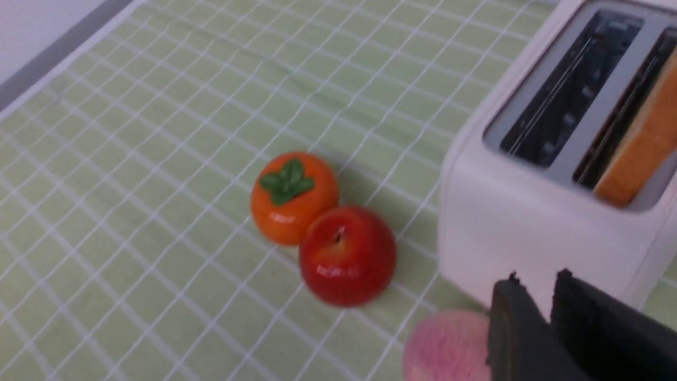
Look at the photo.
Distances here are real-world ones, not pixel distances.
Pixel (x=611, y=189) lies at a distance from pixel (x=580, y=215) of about 2.2 centimeters.
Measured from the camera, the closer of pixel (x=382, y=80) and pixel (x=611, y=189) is pixel (x=611, y=189).
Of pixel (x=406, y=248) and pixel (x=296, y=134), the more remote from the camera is pixel (x=296, y=134).
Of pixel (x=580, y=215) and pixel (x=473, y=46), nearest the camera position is pixel (x=580, y=215).
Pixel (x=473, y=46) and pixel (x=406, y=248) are 27.6 centimeters apart.
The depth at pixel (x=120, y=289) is 48.1 centimeters.
